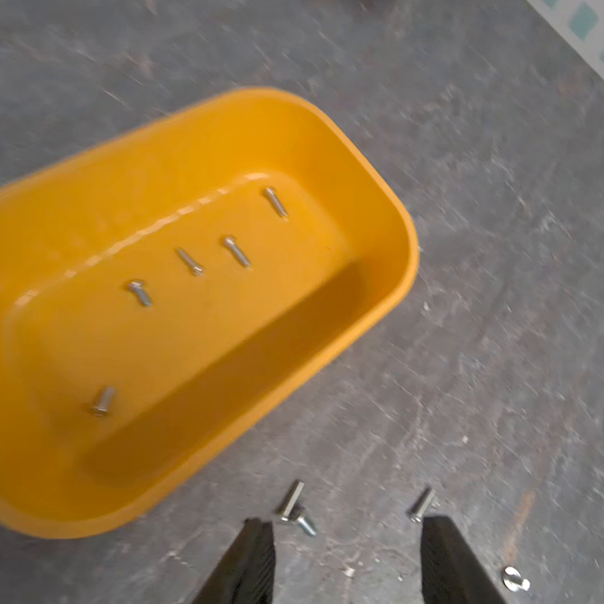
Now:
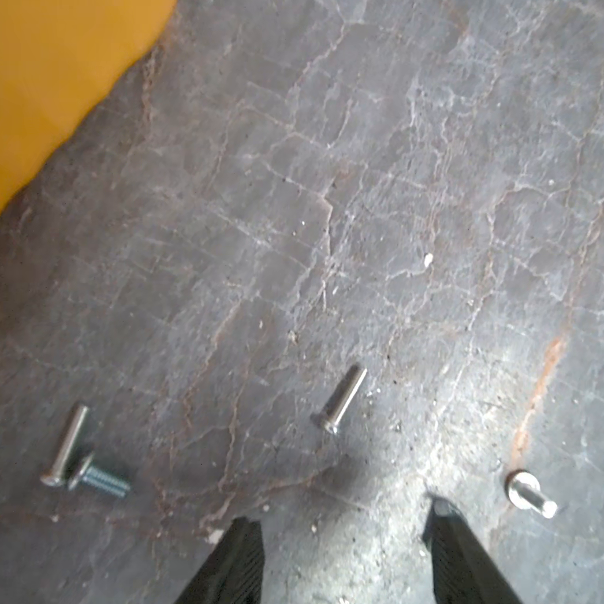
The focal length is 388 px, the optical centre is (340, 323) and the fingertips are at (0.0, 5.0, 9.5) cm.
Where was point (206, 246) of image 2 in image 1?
[364, 414]
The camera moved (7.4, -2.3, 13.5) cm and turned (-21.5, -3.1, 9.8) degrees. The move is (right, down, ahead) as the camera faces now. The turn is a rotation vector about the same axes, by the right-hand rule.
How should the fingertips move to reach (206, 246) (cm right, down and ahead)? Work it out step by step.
Match in image 1: (364, 414)
Lens distortion: small
Corrected for the turn = (364, 414) rotated by (21.5, 3.1, -9.8) degrees = (387, 260)
Parallax in x = 387 - 206 = 181 px
Pixels from centre = 387 - 340 = 47 px
Depth = (focal length × move right - pixels from centre × move ahead) / parallax = (388 × 7.4 - 47 × 13.5) / 181 = (2871.2 - 634.5) / 181 = 2236.7 / 181 = 12.4 cm
Right of the camera ≈ -4.3 cm
Down from the camera ≈ -2.3 cm
From the fingertips = (right, down, depth) - fingertips = (-4.3, -2.3, 12.4) - (0.0, 5.0, 9.5) = (-4.3, -7.3, 2.9) cm
Between the fingers? no
